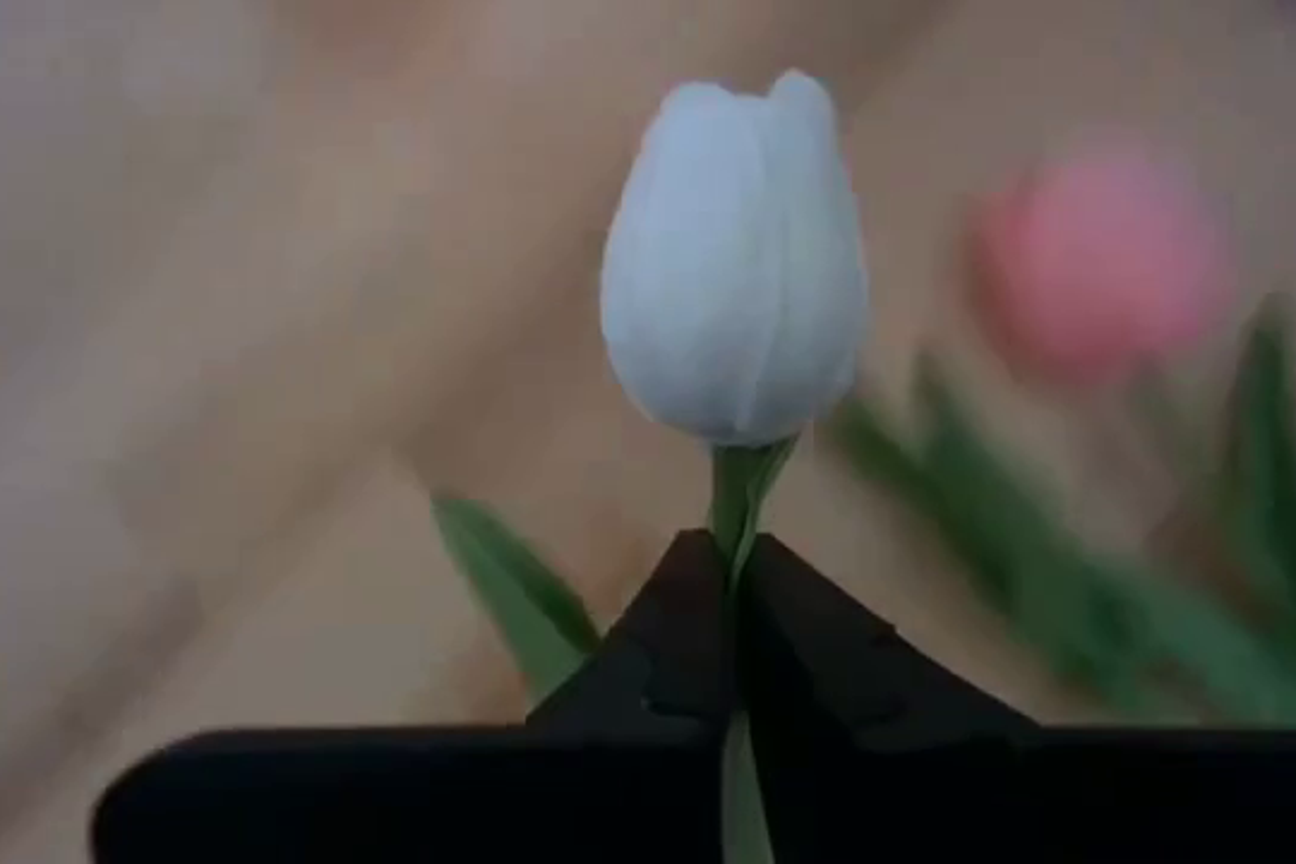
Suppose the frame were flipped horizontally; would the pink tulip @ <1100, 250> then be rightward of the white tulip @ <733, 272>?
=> No.
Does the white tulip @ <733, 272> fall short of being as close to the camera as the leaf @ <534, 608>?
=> No.
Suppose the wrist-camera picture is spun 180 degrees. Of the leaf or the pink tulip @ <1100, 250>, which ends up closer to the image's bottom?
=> The pink tulip.
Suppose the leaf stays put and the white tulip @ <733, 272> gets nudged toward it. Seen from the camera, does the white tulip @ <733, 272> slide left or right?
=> Left.
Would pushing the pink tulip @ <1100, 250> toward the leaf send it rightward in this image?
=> No.
